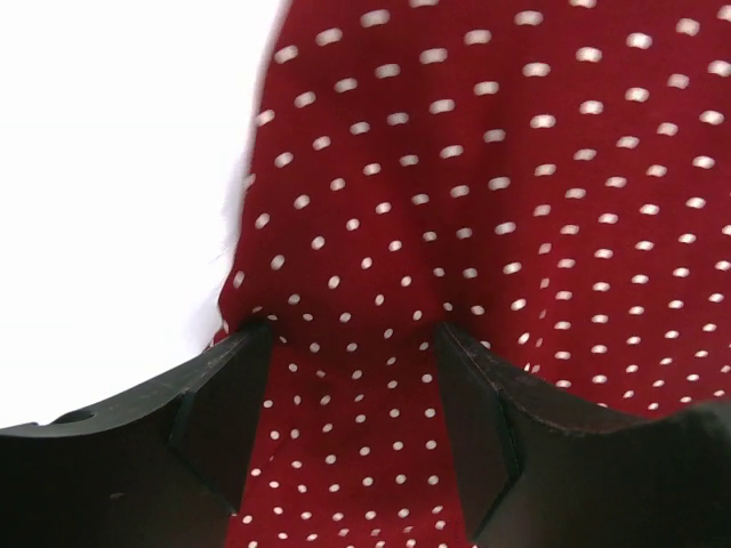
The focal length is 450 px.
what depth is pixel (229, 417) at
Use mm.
Approx. 109 millimetres.
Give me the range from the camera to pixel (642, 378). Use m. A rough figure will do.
Approx. 0.16 metres.
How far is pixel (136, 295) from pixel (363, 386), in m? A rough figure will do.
Approx. 0.08 metres.
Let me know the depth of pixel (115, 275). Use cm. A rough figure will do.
Approx. 14 centimetres.
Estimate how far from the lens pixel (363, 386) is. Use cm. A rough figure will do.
Approx. 16 centimetres.
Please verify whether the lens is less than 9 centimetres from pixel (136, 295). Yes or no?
No.
